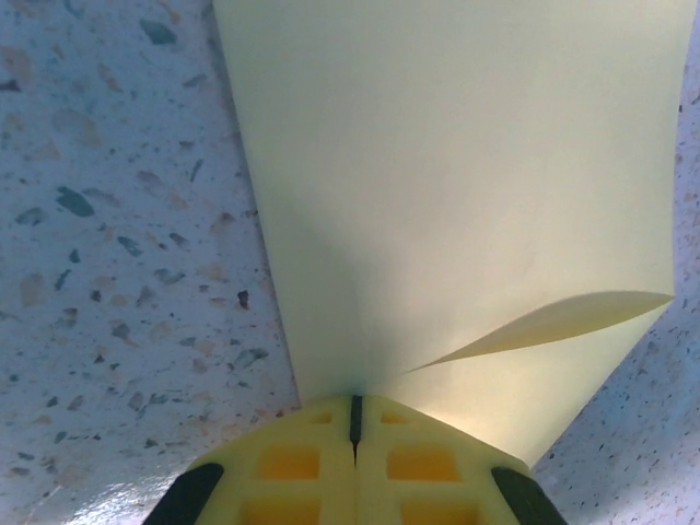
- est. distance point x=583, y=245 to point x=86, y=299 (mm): 103
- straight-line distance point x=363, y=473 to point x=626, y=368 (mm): 103
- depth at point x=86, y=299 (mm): 66
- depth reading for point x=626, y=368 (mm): 126
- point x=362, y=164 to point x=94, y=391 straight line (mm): 60
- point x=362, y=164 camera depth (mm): 74
